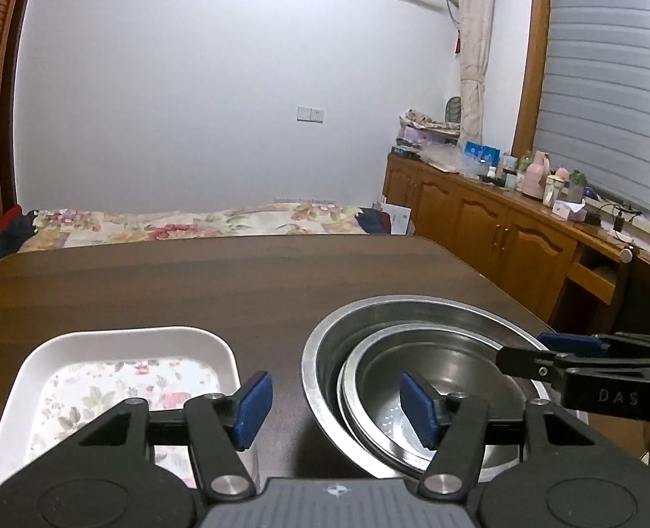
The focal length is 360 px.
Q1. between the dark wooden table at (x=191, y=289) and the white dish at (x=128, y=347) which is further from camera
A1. dark wooden table

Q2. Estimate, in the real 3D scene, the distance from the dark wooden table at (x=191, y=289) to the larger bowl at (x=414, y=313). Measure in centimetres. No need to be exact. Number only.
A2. 23

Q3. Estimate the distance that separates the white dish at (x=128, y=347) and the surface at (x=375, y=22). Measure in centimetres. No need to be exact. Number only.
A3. 251

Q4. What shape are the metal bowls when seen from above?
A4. Round

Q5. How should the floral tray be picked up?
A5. Grip it by its raised rim and keep it level as you lift.

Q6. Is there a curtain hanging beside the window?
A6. Yes, a cream-coloured curtain hangs next to the window frame.

